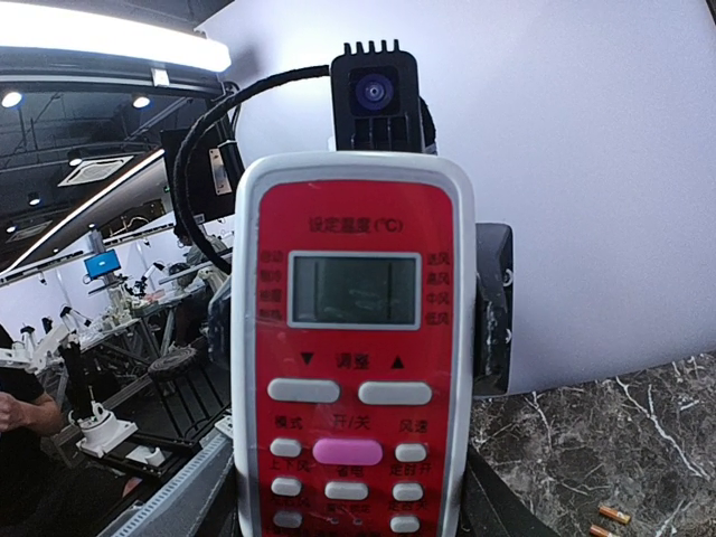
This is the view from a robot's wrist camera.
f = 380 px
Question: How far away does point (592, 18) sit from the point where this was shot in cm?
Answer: 45.7 centimetres.

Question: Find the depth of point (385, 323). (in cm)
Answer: 7.9 centimetres.

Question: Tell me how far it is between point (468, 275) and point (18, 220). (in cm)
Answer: 558.0 centimetres.

